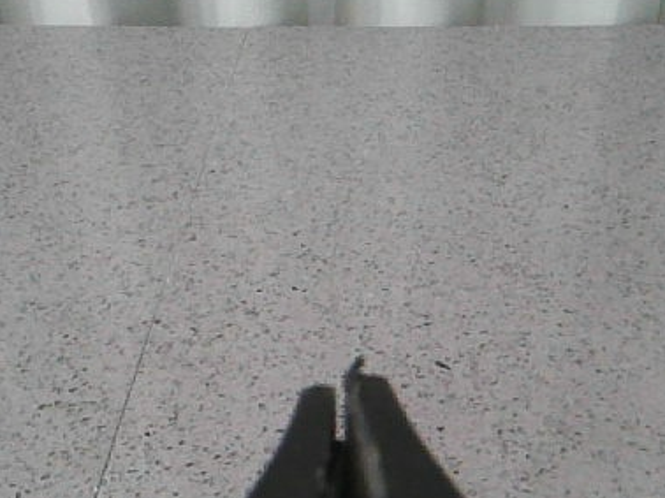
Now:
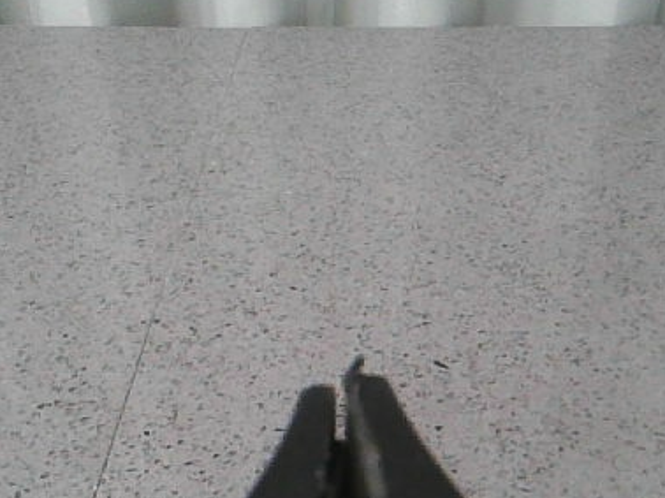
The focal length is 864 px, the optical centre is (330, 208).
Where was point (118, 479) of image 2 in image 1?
[119, 480]
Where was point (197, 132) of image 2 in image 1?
[198, 132]
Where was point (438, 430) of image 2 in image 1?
[440, 431]
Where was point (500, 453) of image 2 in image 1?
[502, 454]
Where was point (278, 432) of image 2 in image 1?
[279, 432]
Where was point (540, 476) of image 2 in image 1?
[543, 477]
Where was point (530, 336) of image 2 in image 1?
[532, 337]
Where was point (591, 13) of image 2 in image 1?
[593, 12]
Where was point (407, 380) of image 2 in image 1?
[408, 381]
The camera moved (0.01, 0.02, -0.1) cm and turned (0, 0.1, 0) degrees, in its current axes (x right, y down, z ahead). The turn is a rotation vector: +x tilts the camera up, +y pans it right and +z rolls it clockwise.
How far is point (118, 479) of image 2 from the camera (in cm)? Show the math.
In image 1: (119, 480)
Lens distortion: small
Without the rotation = (119, 480) rotated by (0, -0.1, 0) degrees = (117, 480)
Parallax in x = 117 − 118 = -1 px, too small to triangulate
Depth ≈ 30.7 cm
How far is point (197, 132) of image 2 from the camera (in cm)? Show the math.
In image 1: (198, 132)
Lens distortion: small
Without the rotation = (198, 132) rotated by (0, -0.1, 0) degrees = (196, 132)
Parallax in x = 196 − 197 = -1 px, too small to triangulate
Depth ≈ 51.8 cm
